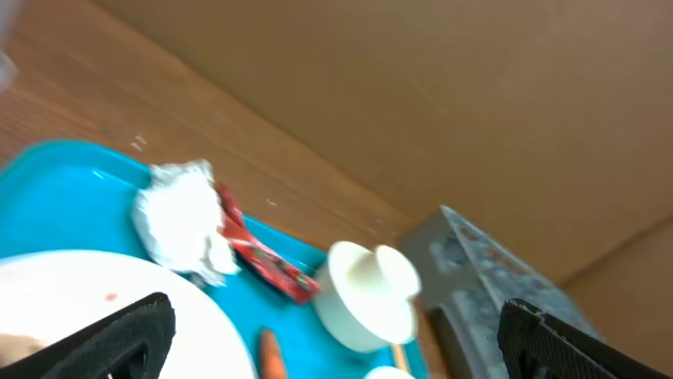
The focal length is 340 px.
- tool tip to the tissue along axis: 16.1 cm.
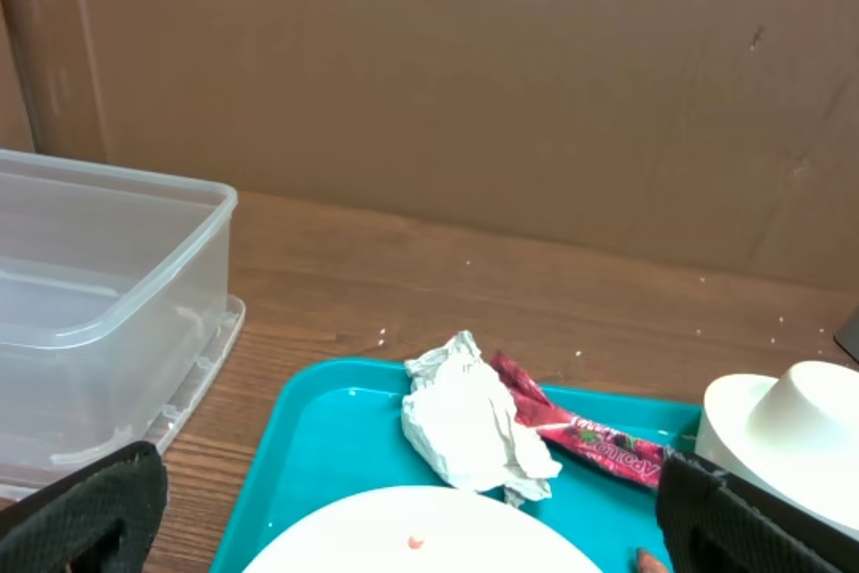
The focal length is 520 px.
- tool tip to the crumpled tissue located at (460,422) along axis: 15.9 cm.
